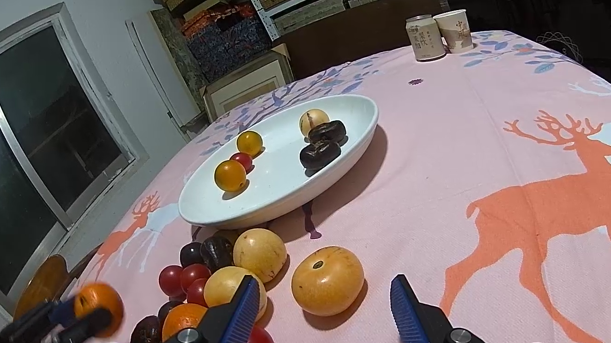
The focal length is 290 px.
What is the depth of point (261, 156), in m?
0.381
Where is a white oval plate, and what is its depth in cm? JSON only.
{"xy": [269, 174], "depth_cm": 32.9}
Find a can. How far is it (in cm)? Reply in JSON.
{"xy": [422, 31], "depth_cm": 44.2}
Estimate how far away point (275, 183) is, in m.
0.304
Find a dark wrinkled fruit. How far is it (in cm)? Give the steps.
Pixel: (315, 156)
Opposite edges: (302, 164), (336, 142)
Span in the image = √((336 − 302)² + (164 − 142)²) = 40 px
True span ≈ 3.9 cm
Distance = focal length × true span / span in the image = 290 × 3.9 / 40 = 28.3 cm
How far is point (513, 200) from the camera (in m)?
0.166
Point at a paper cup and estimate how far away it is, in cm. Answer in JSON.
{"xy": [453, 22], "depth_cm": 41.7}
